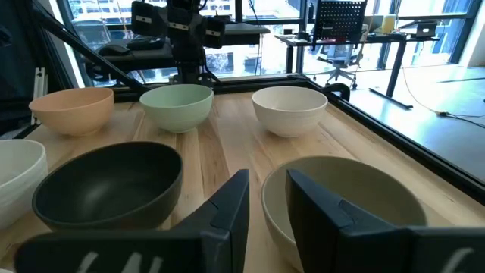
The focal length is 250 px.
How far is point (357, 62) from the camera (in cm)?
360.9
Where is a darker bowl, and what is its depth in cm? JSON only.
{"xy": [111, 189], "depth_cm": 33.9}
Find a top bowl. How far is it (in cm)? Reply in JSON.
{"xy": [362, 184], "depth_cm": 28.7}
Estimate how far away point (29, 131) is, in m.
0.54
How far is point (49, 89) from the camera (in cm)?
64.6
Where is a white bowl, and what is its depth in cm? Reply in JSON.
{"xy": [285, 105], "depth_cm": 58.3}
